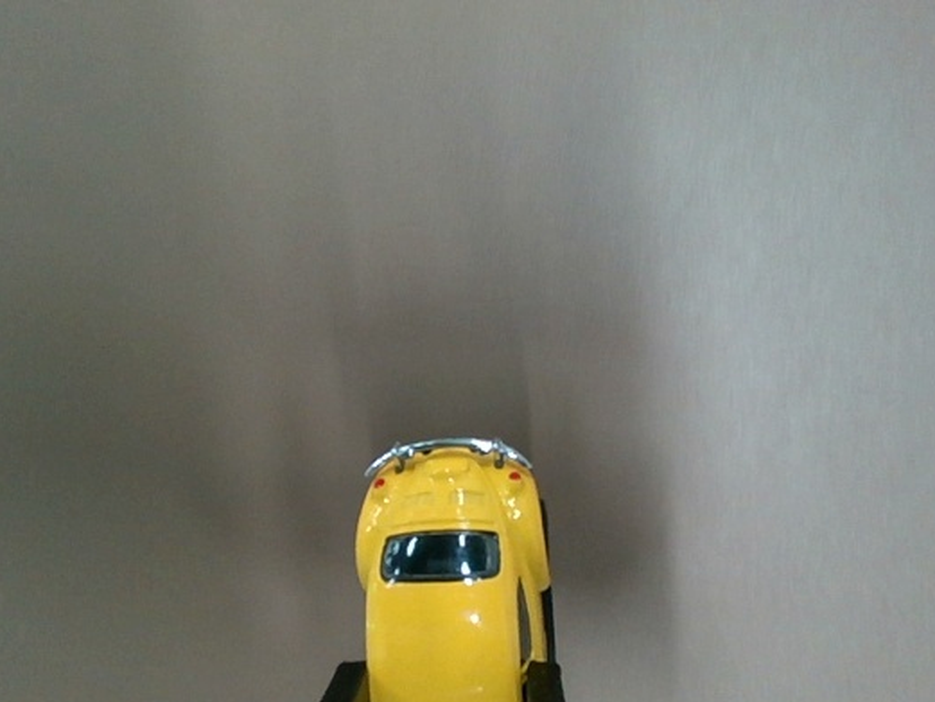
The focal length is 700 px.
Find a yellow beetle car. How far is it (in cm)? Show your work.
Position in the image: (451, 528)
Endpoints: (368, 658), (549, 643)
Apparent span = √((549 − 368)² + (658 − 643)²) = 182 px
Real span ≈ 4.3 cm
Depth = focal length × real span ÷ apparent span = 700 × 4.3 ÷ 182 = 16.5 cm
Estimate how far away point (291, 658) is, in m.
0.220
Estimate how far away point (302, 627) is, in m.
0.218
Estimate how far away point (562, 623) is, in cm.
20.4
